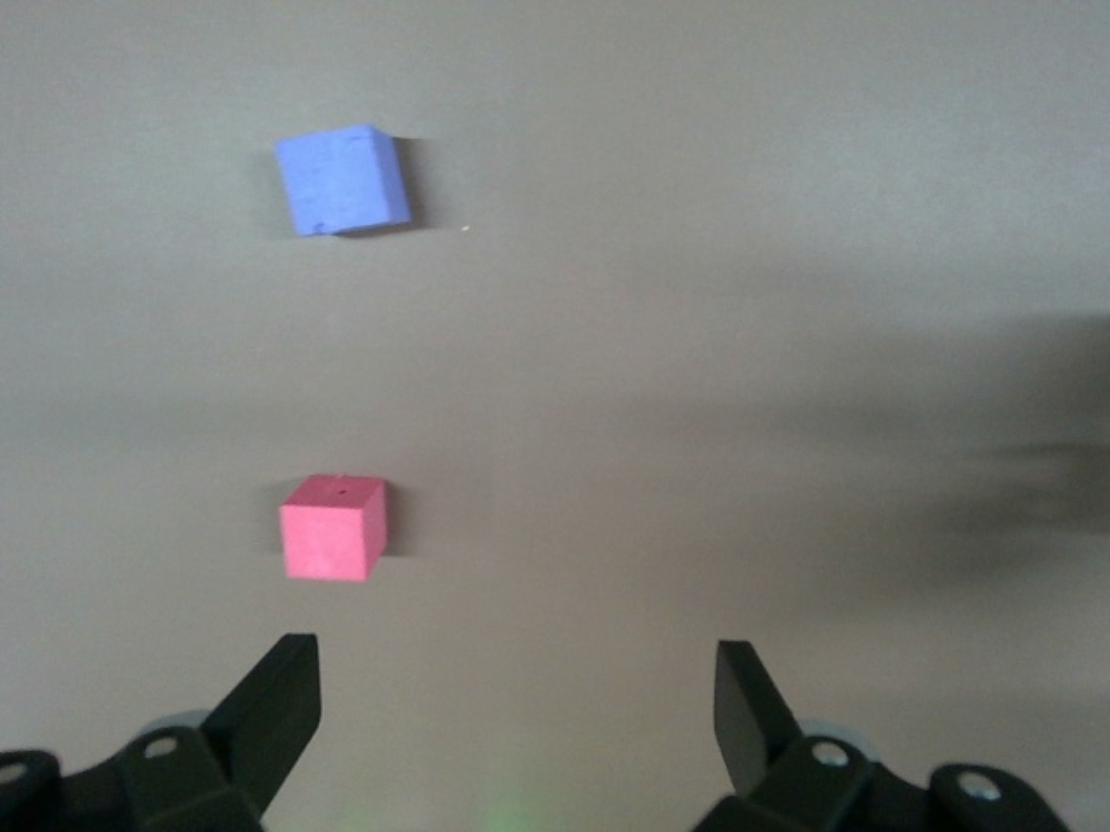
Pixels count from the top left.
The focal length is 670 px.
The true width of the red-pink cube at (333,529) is 7.9 centimeters.
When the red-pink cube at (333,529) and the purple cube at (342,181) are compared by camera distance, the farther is the red-pink cube.
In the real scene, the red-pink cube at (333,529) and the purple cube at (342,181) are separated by 24.1 centimeters, point to point.
